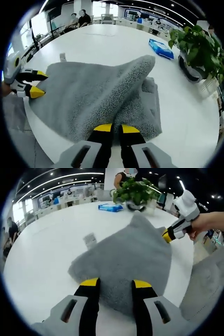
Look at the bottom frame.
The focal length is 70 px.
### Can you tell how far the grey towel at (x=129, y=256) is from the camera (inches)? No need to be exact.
I'd estimate 6 inches.

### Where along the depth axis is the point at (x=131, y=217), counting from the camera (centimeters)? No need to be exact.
The depth is 41 centimeters.

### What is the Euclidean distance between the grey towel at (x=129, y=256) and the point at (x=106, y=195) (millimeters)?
~2481 millimeters

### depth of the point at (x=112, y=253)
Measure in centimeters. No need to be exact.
The point at (x=112, y=253) sits about 16 centimeters away.

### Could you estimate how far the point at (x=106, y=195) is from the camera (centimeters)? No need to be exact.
The camera is 192 centimeters from the point at (x=106, y=195).

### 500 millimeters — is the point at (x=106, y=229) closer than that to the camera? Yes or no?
Yes

